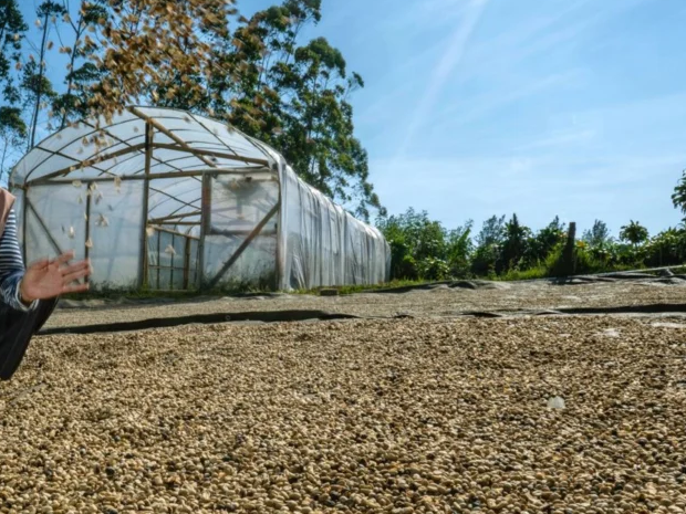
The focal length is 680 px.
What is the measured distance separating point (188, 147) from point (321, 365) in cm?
638

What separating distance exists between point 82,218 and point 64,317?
15.3 ft

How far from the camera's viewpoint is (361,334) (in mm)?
3331

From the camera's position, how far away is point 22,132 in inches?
670

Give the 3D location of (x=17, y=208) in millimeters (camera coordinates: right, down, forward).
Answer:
(-4692, -725, 9206)

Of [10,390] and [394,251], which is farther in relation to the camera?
[394,251]

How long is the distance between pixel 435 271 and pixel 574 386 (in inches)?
619

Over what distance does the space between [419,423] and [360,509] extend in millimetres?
568

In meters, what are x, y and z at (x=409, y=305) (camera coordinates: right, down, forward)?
(0.48, 0.38, 5.30)

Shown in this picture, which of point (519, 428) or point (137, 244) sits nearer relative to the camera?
point (519, 428)

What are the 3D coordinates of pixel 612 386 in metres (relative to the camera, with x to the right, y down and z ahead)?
(0.83, 0.42, 2.32)

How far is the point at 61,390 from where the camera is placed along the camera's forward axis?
2210mm

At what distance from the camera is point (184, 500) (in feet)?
4.44

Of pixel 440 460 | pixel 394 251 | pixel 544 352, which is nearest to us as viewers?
pixel 440 460

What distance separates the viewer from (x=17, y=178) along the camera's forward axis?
951 cm

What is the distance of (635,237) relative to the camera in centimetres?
1480

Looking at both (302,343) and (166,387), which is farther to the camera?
(302,343)

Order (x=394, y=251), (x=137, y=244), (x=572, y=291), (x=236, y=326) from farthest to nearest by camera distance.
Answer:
(x=394, y=251)
(x=137, y=244)
(x=572, y=291)
(x=236, y=326)

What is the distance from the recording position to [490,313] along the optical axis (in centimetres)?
399

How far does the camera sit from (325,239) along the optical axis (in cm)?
1164

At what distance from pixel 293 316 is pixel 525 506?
2.80m

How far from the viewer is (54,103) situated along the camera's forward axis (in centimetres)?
382

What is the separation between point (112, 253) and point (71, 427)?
8373 millimetres
